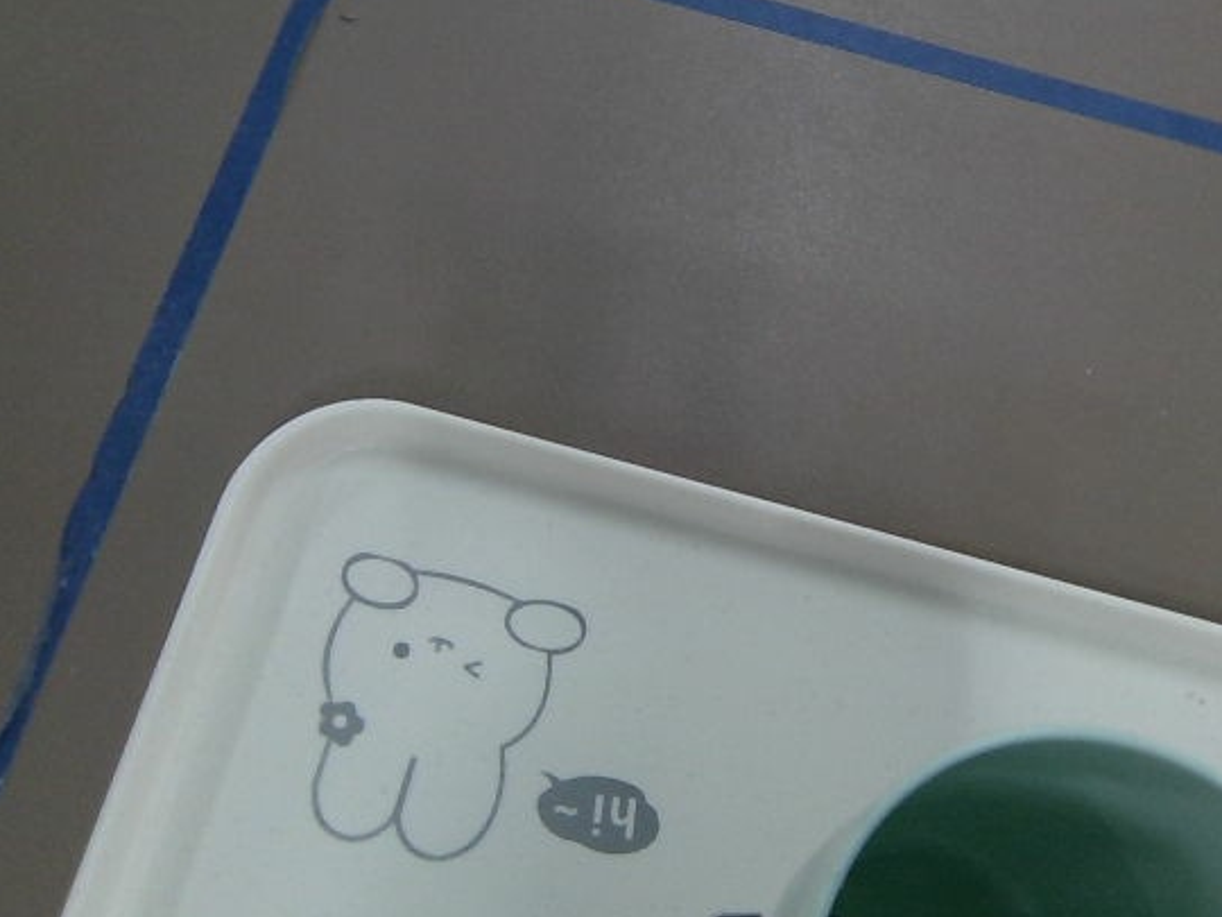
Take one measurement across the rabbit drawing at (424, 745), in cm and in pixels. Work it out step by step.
Physical size ≈ 6.1 cm
Opposite edges: (400, 839), (469, 578)
Apparent size = √((469 − 400)² + (839 − 578)²) = 270 px
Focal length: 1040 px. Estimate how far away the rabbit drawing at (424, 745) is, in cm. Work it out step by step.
Depth = focal length × physical size ÷ apparent size = 1040 × 6.1 ÷ 270 = 23.5 cm
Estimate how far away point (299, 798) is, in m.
0.24
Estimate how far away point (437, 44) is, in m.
0.30
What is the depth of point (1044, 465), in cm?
28.1
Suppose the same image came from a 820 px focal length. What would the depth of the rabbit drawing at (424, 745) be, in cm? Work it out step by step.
Depth = focal length × physical size ÷ apparent size = 820 × 6.1 ÷ 270 = 18.5 cm
